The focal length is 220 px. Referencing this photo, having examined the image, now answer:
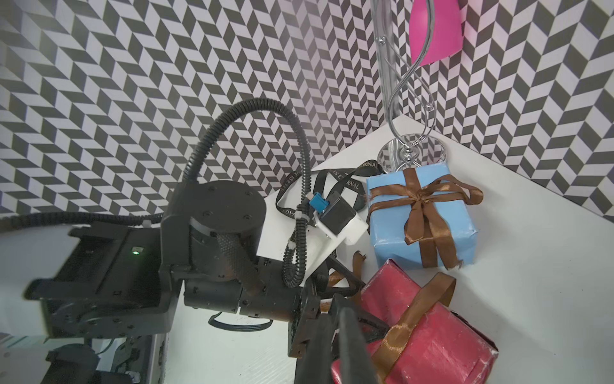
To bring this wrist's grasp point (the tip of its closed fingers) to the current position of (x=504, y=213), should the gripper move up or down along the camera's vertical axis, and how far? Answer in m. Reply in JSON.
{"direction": "up", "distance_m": 0.028}

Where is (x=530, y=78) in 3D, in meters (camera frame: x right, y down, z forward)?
(0.308, -0.165, 0.313)

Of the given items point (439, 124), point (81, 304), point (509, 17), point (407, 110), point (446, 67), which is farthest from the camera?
point (407, 110)

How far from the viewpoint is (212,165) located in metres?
0.499

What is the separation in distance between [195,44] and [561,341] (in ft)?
2.136

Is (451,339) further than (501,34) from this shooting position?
No

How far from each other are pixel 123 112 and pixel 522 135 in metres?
0.690

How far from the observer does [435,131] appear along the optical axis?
1.737 feet

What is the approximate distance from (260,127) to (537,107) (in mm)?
501

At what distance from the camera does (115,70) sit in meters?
0.353

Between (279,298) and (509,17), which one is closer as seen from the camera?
(279,298)

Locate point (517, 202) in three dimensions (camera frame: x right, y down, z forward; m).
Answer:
(0.335, 0.006, 0.361)

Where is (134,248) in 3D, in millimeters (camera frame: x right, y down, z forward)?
(-160, 41, 186)

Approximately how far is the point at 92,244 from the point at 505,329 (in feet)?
1.439

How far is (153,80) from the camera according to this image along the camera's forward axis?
0.377 m

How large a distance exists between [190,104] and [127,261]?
33.9cm

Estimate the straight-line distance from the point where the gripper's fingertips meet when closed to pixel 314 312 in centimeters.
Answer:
11.1

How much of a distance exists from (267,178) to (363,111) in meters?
0.321

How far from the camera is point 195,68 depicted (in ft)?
1.289

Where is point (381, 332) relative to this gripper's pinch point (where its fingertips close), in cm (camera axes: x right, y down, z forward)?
(6.2, 8.3, 13.5)

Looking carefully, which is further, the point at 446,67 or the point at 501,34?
the point at 446,67

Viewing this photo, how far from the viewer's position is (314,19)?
0.433 metres

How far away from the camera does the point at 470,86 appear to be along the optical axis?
15.67 inches

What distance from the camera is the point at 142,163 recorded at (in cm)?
44.0

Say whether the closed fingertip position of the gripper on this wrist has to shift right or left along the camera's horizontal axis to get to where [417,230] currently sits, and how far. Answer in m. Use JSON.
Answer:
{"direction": "right", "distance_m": 0.126}

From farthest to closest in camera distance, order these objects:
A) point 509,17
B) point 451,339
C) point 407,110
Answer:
point 407,110, point 509,17, point 451,339

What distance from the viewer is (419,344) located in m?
0.214
